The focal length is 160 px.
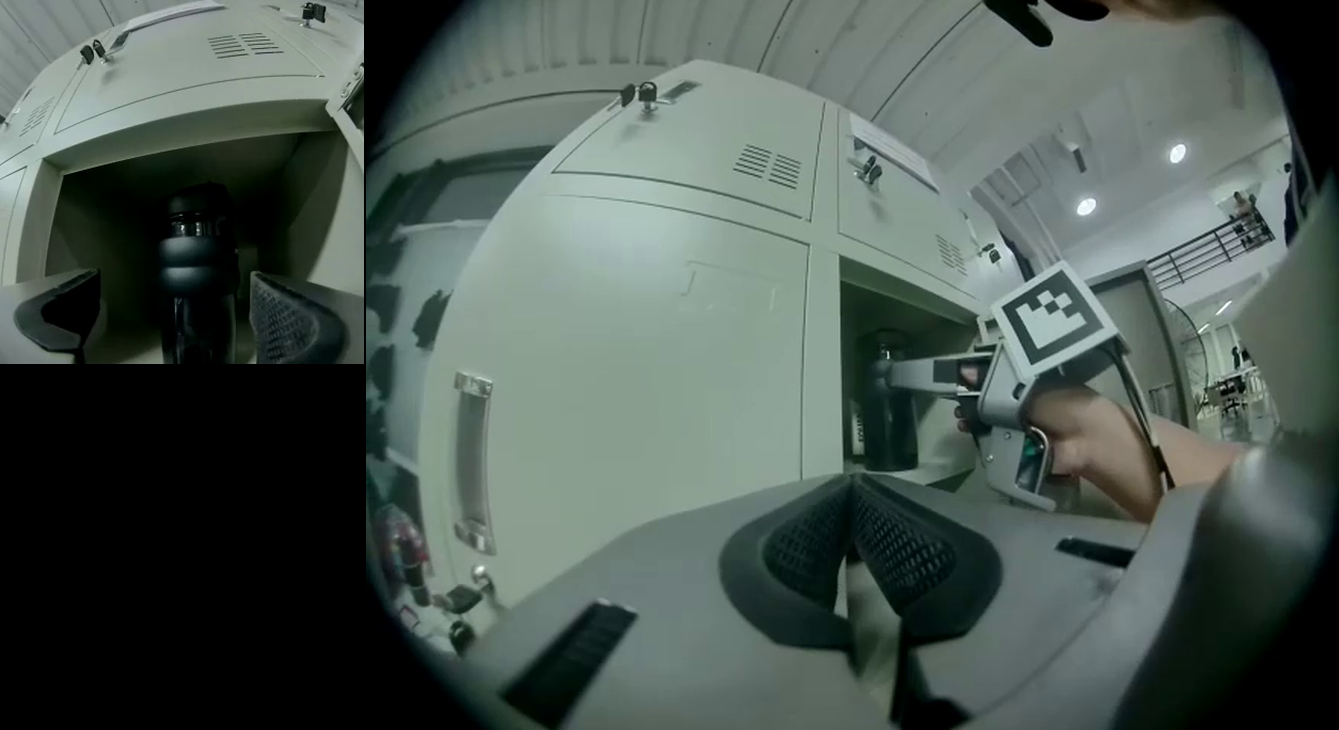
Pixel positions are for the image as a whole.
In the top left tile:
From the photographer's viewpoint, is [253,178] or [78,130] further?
[253,178]

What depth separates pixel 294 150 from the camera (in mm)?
187

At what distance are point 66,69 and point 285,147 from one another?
0.429m

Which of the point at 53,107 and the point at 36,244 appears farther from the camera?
the point at 53,107

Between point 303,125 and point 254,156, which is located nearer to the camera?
point 303,125

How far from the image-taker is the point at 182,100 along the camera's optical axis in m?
0.114

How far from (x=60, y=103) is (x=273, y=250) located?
44.7cm

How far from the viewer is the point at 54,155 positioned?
0.417 ft

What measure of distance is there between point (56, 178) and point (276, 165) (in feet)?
0.900

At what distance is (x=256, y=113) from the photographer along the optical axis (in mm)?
105

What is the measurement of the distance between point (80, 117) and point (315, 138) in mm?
239

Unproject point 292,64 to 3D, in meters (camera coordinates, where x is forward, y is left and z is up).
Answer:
(0.113, -0.100, 0.105)

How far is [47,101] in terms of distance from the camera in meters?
0.198

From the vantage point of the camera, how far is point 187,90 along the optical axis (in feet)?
0.389

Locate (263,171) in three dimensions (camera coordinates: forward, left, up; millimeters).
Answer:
(228, -120, 17)

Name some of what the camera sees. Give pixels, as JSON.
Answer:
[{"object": "black bottle", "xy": [198, 286]}]

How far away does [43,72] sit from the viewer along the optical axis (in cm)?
36.6

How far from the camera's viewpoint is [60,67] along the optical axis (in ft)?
0.954
